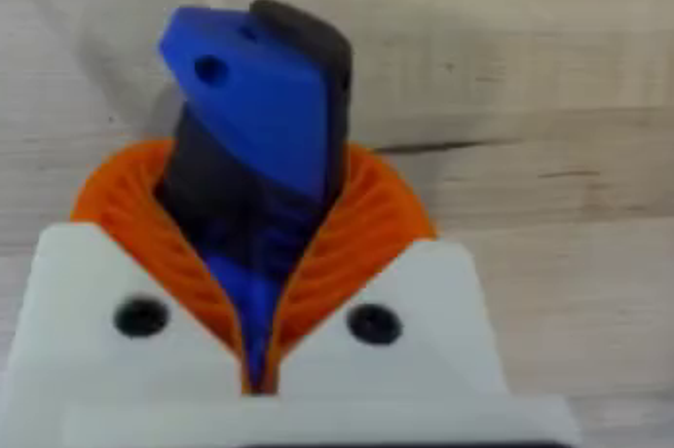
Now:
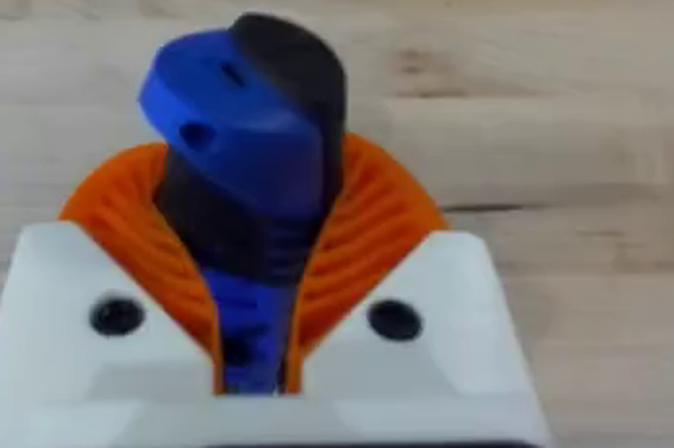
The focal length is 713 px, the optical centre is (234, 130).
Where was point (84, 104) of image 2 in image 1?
out of view
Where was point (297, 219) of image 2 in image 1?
moved
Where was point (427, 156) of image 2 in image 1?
[356, 79]
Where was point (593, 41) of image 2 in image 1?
out of view
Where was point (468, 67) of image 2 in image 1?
out of view
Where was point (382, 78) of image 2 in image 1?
out of view
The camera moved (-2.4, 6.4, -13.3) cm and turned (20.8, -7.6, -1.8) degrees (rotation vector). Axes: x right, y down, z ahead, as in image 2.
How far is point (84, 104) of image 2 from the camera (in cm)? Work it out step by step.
Match in image 1: out of view, so can't triangulate
Depth ≈ 39.5 cm
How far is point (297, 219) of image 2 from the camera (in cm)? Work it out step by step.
Match in image 1: it moved, so can't triangulate
Depth ≈ 16.5 cm
